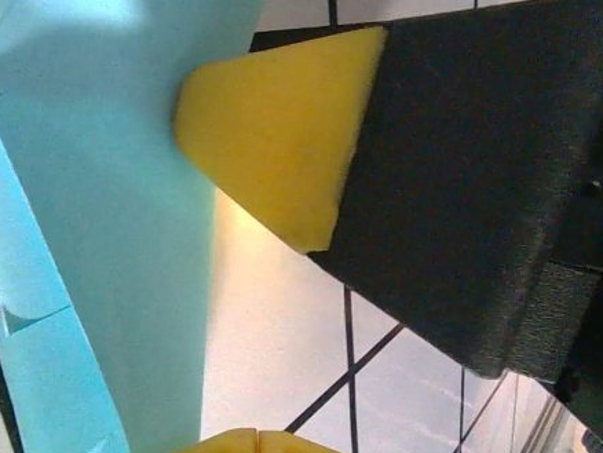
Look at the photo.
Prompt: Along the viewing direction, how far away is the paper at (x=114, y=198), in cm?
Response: 9.2 cm

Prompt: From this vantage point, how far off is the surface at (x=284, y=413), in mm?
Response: 145 mm

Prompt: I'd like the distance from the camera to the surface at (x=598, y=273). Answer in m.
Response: 0.091 m

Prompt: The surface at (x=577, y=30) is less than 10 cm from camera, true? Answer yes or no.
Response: yes

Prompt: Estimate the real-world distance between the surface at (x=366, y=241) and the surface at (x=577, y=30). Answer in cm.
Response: 3.8 cm

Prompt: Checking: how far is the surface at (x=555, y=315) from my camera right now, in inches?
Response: 3.6 in

